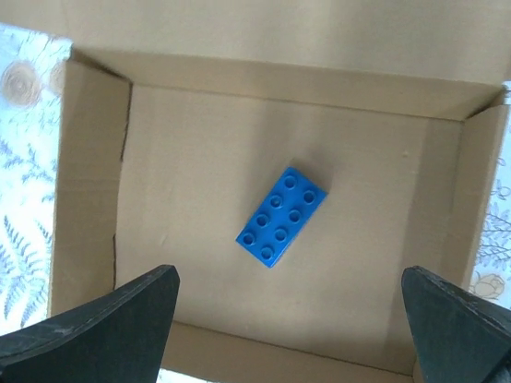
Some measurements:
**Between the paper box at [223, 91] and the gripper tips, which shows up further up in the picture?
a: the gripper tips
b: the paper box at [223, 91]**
b: the paper box at [223, 91]

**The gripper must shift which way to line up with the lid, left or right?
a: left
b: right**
b: right

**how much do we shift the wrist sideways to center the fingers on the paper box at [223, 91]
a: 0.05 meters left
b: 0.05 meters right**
a: 0.05 meters left

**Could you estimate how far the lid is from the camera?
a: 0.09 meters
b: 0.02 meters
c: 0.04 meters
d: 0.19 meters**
d: 0.19 meters

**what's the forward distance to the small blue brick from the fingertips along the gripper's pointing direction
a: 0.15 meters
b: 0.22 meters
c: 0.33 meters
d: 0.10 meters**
d: 0.10 meters

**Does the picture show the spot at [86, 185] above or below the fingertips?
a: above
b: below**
a: above

